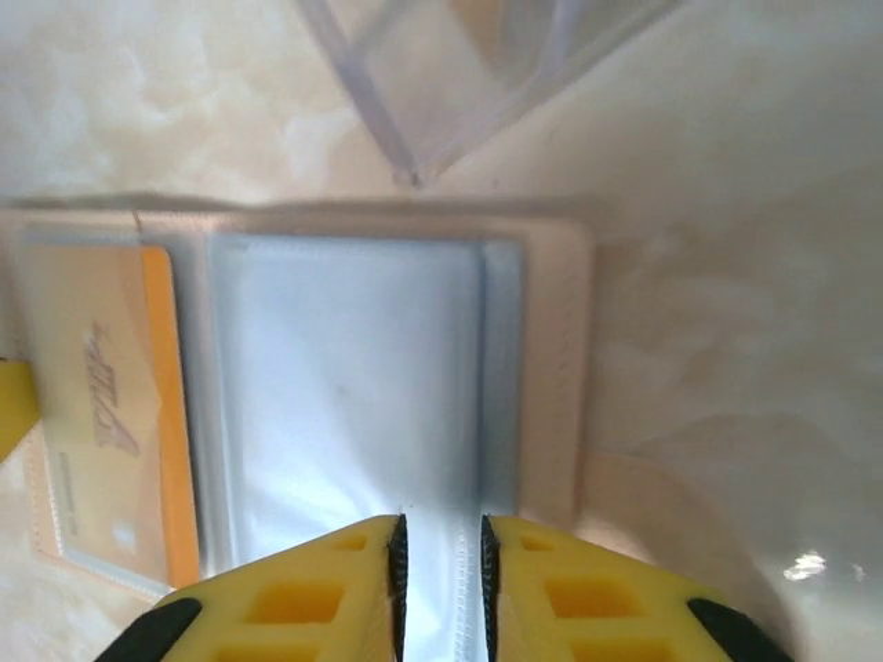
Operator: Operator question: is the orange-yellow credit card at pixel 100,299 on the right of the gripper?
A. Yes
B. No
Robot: B
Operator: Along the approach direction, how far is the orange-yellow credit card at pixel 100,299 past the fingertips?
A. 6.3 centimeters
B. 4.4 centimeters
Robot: A
